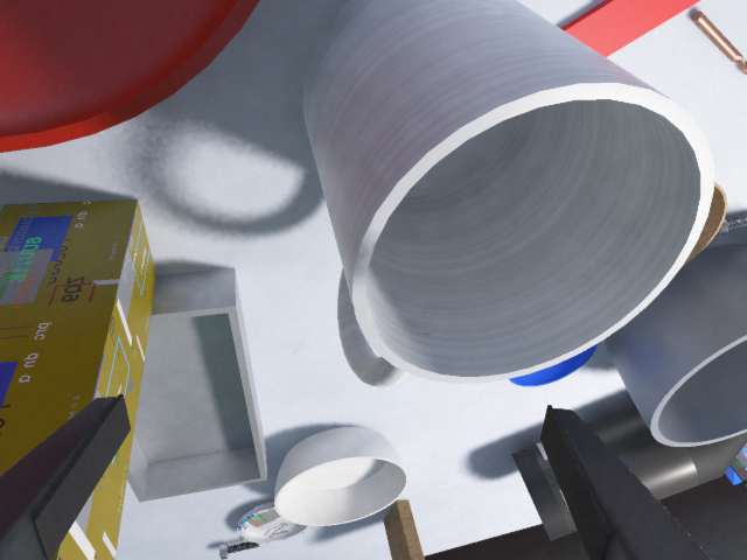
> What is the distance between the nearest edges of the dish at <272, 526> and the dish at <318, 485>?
0.4in.
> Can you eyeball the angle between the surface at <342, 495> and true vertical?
22°.
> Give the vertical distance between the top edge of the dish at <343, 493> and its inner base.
0.9in.
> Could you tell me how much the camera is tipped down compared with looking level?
47°.
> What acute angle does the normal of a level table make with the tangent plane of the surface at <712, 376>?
7°.
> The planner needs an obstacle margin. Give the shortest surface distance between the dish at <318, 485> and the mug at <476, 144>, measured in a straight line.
5.2in.
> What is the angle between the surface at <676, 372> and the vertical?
3°.
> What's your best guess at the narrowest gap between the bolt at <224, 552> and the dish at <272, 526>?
0.2in.
